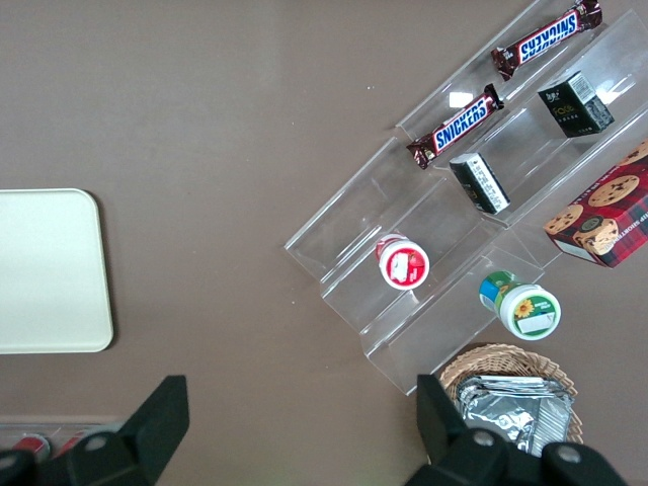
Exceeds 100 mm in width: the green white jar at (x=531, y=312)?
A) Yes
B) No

B) No

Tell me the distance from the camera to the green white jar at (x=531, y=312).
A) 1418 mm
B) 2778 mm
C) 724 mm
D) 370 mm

D) 370 mm

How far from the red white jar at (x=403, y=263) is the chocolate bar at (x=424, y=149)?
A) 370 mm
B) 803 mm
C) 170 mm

C) 170 mm

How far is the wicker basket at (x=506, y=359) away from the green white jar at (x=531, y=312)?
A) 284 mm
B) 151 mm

A) 284 mm

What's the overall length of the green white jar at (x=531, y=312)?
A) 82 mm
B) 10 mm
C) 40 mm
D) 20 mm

A) 82 mm

